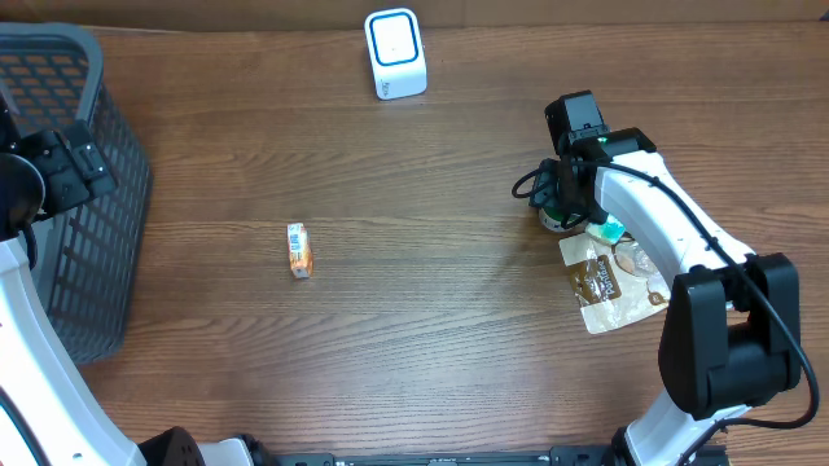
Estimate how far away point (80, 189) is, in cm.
50.5
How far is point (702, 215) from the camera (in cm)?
52.3
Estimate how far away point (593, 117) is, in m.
0.693
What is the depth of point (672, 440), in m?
0.584
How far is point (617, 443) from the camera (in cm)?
72.1
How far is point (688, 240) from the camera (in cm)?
50.0
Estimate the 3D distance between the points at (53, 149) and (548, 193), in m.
0.578
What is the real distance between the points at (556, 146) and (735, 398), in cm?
35.5
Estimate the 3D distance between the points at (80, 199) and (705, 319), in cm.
52.0
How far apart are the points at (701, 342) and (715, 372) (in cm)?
3.3
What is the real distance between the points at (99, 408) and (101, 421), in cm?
1.1
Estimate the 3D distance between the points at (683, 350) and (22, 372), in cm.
46.5
